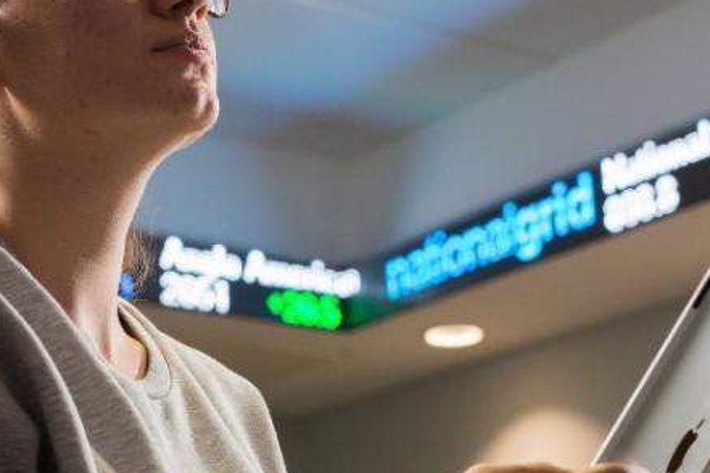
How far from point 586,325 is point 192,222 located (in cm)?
148

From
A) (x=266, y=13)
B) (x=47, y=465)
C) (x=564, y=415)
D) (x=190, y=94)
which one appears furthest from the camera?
(x=564, y=415)

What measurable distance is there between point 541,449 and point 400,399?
87cm

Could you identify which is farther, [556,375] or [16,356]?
[556,375]

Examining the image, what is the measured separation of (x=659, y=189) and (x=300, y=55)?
138cm

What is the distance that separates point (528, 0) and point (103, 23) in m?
4.32

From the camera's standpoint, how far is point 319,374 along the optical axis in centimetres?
715

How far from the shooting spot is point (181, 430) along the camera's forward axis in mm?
1401

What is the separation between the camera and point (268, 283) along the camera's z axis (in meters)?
6.32

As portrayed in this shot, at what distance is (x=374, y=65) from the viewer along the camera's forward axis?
242 inches

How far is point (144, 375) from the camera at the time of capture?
1460mm

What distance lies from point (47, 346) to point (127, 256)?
0.54 meters

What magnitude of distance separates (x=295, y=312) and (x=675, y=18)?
166 cm

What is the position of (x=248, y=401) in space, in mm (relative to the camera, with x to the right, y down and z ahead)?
(-95, 147, 1609)

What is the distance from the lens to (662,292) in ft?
20.2

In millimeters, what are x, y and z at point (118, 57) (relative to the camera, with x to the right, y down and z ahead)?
(-191, -145, 1444)

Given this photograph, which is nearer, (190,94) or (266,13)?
(190,94)

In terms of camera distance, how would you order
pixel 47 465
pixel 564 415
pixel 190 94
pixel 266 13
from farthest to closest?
1. pixel 564 415
2. pixel 266 13
3. pixel 190 94
4. pixel 47 465

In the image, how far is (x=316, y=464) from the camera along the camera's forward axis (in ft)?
25.9

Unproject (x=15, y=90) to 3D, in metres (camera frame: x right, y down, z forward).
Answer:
(-0.28, -0.12, 1.48)

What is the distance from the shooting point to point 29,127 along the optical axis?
1460mm

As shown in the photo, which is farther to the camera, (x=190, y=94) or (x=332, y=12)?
(x=332, y=12)

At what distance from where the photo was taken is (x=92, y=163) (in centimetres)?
143
